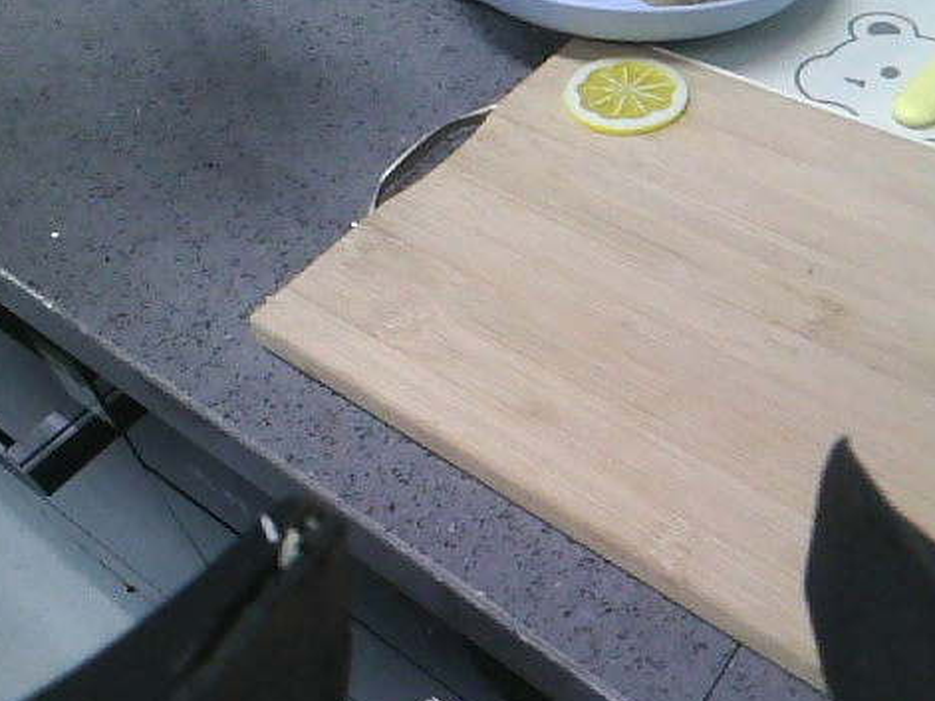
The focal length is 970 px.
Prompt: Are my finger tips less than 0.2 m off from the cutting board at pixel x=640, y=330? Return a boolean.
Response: false

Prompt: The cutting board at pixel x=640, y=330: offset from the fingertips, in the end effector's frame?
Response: 0.029 m right; 0.072 m down; 0.243 m forward

